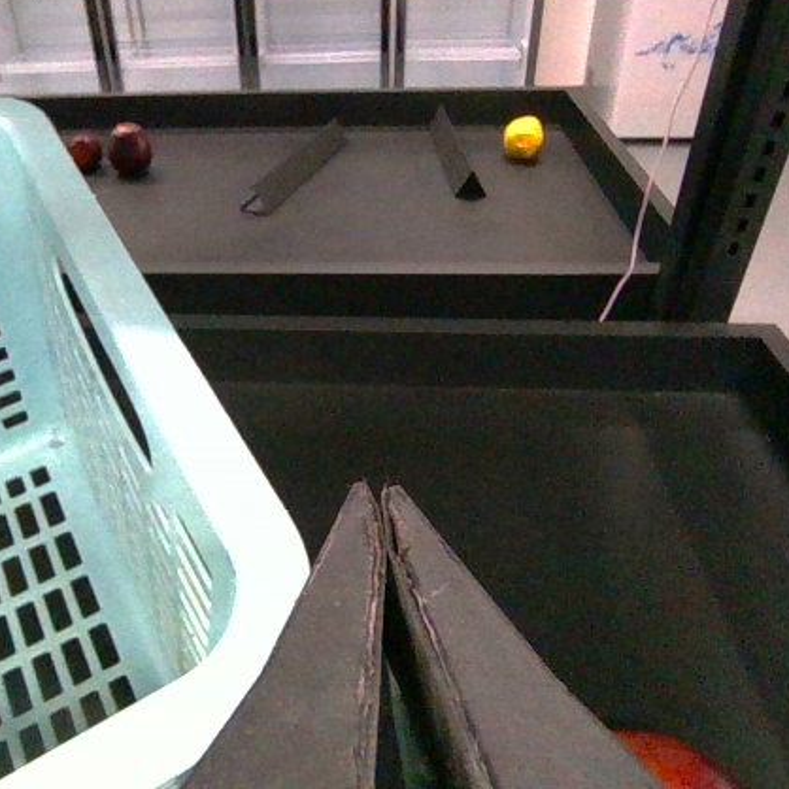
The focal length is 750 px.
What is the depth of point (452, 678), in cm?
6.6
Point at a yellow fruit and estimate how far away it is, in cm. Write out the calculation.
Location: (523, 136)
Edges: (522, 116), (522, 163)
Apparent span = 163 - 116 = 47 px
True span ~ 8.5 cm
Depth = focal length * true span / apparent span = 750 * 8.5 / 47 = 135.6 cm
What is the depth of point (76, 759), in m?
0.141
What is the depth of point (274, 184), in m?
1.225
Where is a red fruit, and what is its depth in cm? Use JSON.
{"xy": [672, 763], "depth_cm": 43.7}
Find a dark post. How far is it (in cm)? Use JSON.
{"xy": [771, 89], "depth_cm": 64.9}
